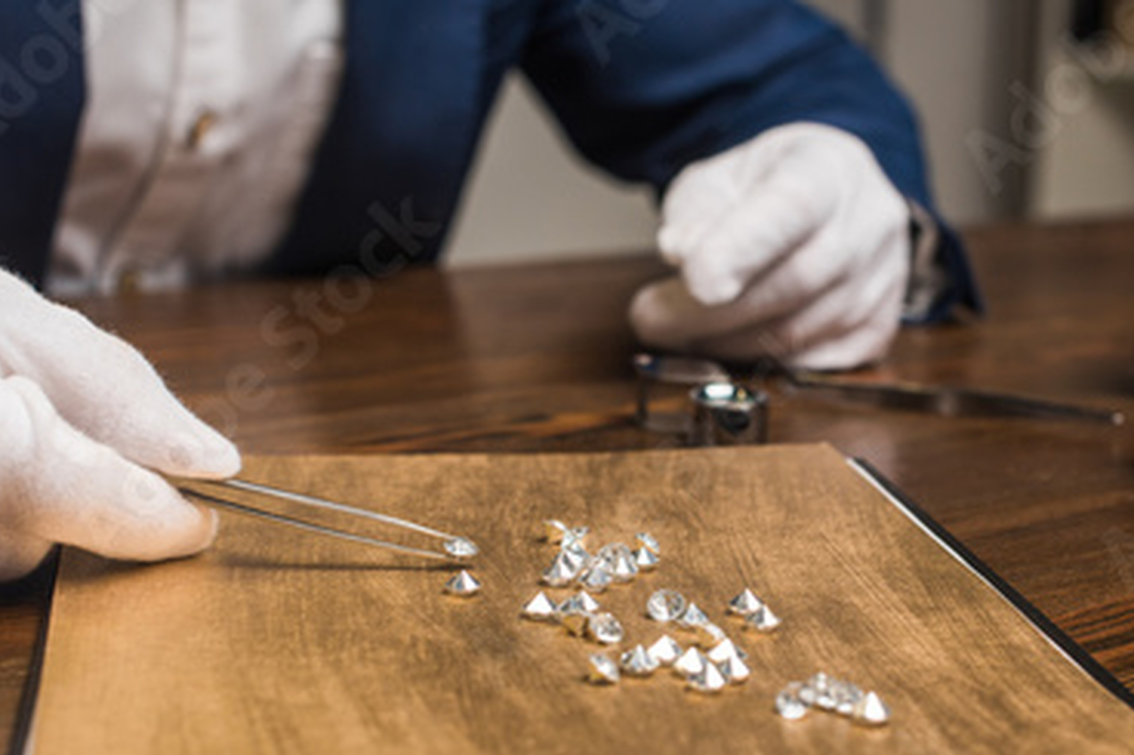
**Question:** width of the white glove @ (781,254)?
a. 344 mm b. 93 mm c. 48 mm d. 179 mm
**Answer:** b. 93 mm

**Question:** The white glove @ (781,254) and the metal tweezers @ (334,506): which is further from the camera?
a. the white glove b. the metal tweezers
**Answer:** a. the white glove

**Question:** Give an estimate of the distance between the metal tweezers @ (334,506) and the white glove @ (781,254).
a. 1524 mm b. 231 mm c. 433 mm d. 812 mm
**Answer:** b. 231 mm

